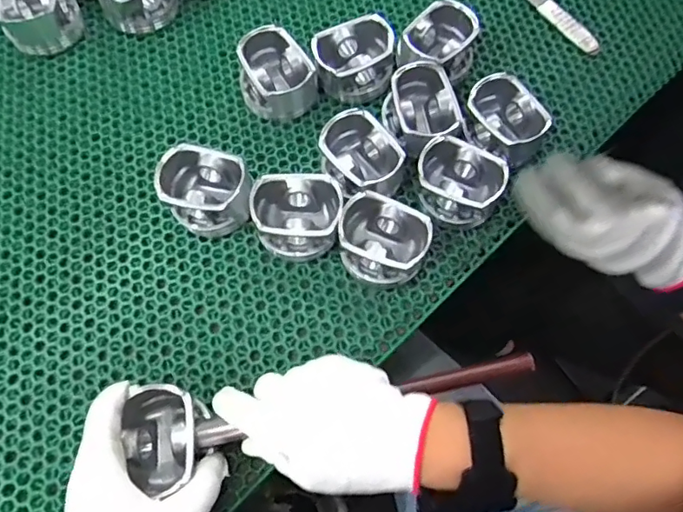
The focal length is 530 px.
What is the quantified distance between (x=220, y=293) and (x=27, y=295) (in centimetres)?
16.6

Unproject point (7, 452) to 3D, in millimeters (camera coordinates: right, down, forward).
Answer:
(-258, 151, 428)

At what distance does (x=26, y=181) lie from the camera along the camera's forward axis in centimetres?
50.9

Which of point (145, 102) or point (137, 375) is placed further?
point (145, 102)

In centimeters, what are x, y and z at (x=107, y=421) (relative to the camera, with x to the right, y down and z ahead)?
(-15.8, 11.1, 37.2)

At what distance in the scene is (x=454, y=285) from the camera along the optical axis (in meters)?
0.47

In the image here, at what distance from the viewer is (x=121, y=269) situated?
477 mm

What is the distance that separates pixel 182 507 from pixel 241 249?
0.21 m

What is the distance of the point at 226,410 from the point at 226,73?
0.34 meters

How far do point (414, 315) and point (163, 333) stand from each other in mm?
213

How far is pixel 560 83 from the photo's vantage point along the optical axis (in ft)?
1.72

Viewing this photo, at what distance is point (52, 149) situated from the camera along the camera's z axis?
519mm

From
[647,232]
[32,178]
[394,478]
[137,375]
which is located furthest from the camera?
[32,178]

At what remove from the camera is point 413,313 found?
1.501ft

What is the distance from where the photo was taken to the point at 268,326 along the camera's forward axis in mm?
457

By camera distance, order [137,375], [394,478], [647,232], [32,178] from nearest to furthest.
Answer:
[394,478]
[647,232]
[137,375]
[32,178]

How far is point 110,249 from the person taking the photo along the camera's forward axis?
48.3 cm

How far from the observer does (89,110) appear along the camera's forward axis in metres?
0.53

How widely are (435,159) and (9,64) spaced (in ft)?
1.46

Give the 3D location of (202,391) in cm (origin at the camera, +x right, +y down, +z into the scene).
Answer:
(-11.3, 10.9, 44.1)

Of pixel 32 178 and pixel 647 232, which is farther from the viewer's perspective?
pixel 32 178

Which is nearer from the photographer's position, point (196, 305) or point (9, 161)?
point (196, 305)

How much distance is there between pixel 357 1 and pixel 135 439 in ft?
1.56
